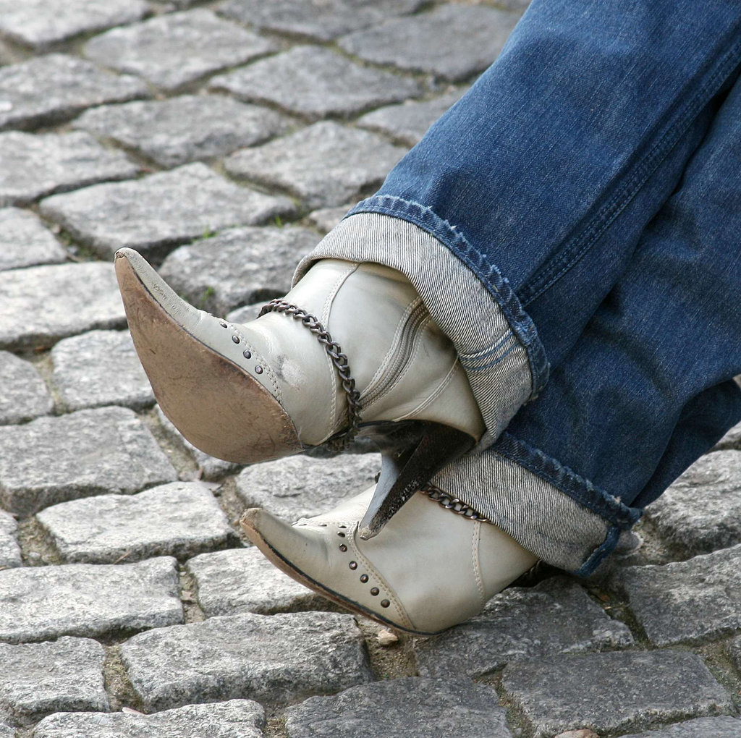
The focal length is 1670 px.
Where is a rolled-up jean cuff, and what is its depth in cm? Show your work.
Pixel: (450, 304)
Opposite edges: (359, 206), (536, 393)
Size in pixels = √((536 − 359)² + (393 − 206)²) = 257 px
True size ≈ 17.6 cm
Depth = focal length × true size ÷ size in pixels = 1670 × 17.6 ÷ 257 = 114.4 cm
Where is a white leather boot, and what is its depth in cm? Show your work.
Pixel: (308, 372)
Opposite edges: (130, 328), (480, 414)
Size in pixels = √((480 − 130)² + (414 − 328)²) = 360 px
True size ≈ 24.1 cm
Depth = focal length × true size ÷ size in pixels = 1670 × 24.1 ÷ 360 = 111.8 cm
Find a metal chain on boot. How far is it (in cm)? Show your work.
Pixel: (336, 362)
Opposite edges: (284, 301), (359, 430)
Size in pixels = √((359 − 284)² + (430 − 301)²) = 149 px
True size ≈ 10.0 cm
Depth = focal length × true size ÷ size in pixels = 1670 × 10.0 ÷ 149 = 112.1 cm
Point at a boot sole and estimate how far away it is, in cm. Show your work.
Pixel: (203, 385)
Opposite edges: (116, 260), (271, 457)
Size in pixels = √((271 − 116)² + (457 − 260)²) = 251 px
True size ≈ 16.3 cm
Depth = focal length × true size ÷ size in pixels = 1670 × 16.3 ÷ 251 = 108.5 cm
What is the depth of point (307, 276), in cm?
116.6
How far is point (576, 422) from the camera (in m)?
1.202
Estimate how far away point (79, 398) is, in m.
1.564
